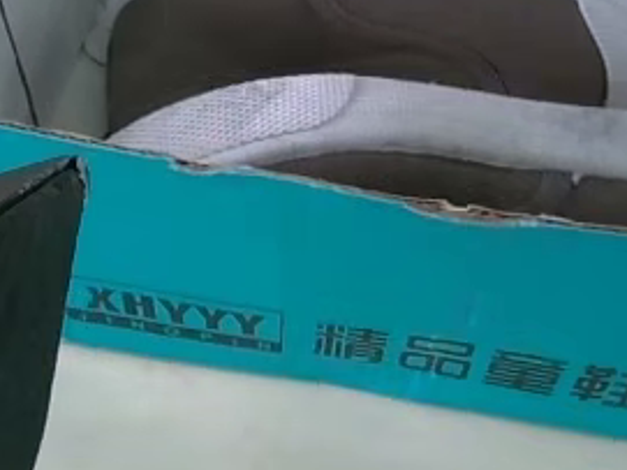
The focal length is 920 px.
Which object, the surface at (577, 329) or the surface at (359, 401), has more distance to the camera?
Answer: the surface at (359, 401)
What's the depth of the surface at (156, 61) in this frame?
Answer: 0.236 meters
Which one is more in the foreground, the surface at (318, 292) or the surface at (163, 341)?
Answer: the surface at (318, 292)
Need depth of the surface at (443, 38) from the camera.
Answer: 0.233 meters
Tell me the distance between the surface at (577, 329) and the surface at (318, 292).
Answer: 0.054 meters
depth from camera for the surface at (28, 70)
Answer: 0.246 meters
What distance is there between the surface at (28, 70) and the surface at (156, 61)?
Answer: 0.038 meters
